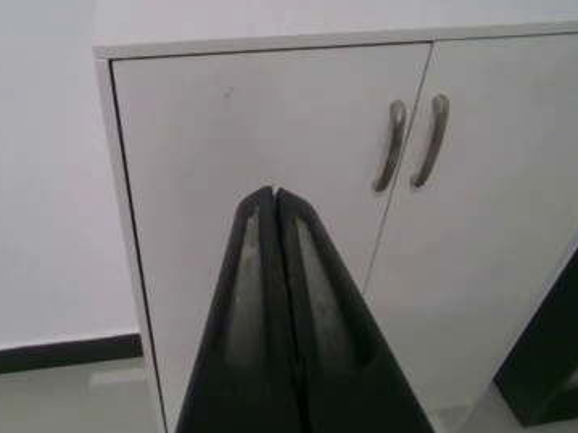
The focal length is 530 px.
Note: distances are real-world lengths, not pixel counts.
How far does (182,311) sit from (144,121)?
0.239 m

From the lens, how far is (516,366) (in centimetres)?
105.2

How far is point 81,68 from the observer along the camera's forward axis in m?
0.657

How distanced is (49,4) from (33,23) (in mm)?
32

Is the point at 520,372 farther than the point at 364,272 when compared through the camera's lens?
Yes

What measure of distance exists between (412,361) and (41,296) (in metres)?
0.633

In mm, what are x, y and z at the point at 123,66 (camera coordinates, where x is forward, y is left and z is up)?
(365, 117, 105)

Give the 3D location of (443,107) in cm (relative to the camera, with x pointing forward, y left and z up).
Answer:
(47.2, -13.0, 9.3)

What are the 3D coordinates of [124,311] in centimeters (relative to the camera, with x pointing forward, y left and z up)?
(97.7, 31.3, -18.1)

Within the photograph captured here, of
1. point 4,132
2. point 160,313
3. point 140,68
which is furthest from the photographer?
point 4,132

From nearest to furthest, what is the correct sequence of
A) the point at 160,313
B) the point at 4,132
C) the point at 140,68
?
the point at 140,68, the point at 160,313, the point at 4,132

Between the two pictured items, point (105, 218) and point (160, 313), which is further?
point (105, 218)

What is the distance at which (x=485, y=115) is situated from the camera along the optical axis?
501 mm

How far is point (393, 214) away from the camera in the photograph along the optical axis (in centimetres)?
55.6

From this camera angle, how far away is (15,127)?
27.04 inches

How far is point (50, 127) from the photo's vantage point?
0.701m

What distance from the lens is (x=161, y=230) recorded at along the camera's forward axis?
0.474 meters

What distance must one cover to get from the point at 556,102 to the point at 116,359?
89.0cm

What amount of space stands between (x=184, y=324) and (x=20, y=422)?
1.940 feet

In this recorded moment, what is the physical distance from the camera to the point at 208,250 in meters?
0.510

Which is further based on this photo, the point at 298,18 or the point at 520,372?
the point at 520,372

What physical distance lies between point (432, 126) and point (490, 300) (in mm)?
328

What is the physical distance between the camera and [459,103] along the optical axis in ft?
1.586
